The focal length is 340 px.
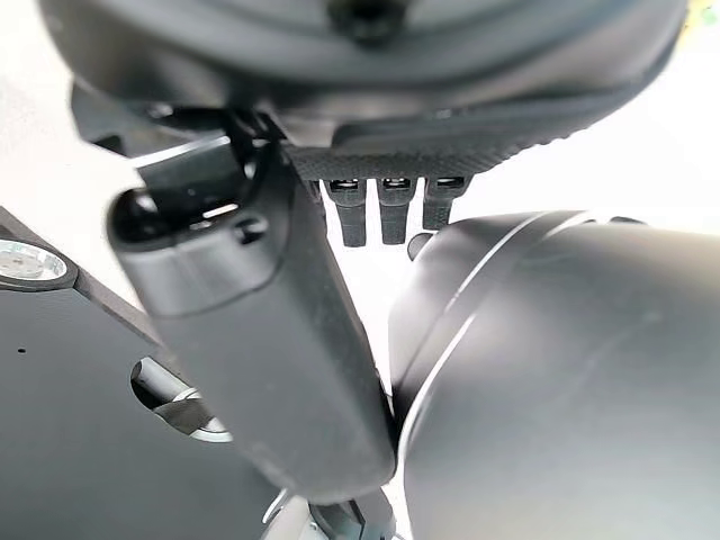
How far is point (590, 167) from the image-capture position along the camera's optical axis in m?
0.465

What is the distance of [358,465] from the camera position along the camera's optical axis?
8.8cm

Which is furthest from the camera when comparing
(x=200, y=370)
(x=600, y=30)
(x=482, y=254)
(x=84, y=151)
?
(x=84, y=151)

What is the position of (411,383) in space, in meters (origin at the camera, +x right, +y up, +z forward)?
(0.014, -0.028, 0.091)

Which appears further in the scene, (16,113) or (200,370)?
(16,113)

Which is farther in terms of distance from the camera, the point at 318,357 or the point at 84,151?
the point at 84,151

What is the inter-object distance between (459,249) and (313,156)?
0.180ft

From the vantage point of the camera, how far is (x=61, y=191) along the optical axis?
2.151 feet

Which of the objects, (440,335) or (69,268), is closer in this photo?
(440,335)

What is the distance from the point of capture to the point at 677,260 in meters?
0.063

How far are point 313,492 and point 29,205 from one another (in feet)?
2.938

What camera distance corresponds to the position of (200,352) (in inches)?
2.48

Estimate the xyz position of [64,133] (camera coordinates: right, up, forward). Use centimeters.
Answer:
(-55.8, 27.9, 64.3)

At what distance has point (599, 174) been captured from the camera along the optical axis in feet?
1.522

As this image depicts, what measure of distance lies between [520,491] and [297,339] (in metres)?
0.049

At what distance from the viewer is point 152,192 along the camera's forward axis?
2.33 inches

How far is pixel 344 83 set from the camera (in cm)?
4.7

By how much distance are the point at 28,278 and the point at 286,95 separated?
829 millimetres

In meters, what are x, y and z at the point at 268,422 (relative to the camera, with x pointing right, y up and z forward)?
(-0.020, -0.031, 0.075)

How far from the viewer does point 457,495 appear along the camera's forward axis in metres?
0.071

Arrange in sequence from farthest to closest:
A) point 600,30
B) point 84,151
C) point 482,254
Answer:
point 84,151, point 482,254, point 600,30
